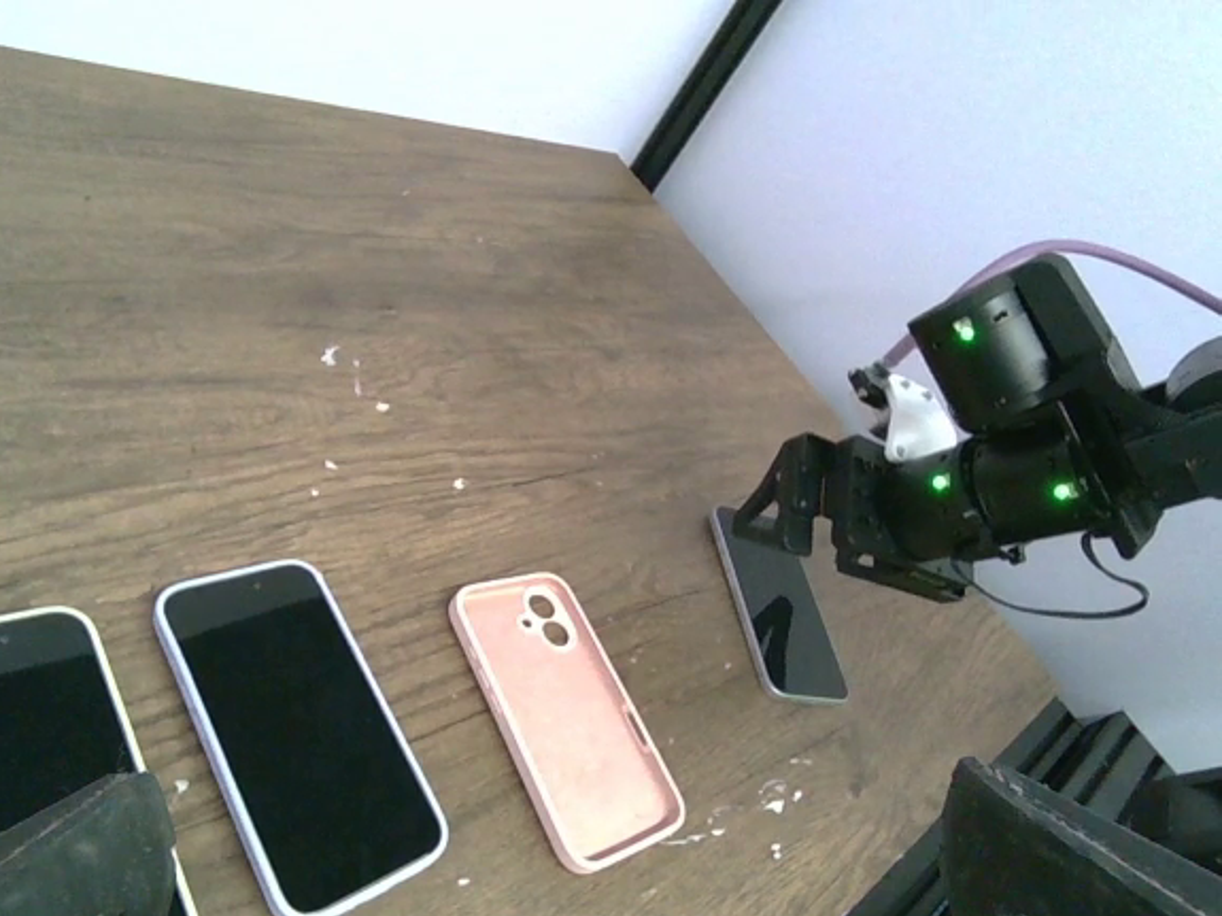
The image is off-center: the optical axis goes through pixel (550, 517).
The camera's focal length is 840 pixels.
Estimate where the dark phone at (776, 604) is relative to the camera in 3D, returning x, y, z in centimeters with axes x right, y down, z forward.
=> (15.2, 5.9, 56.0)
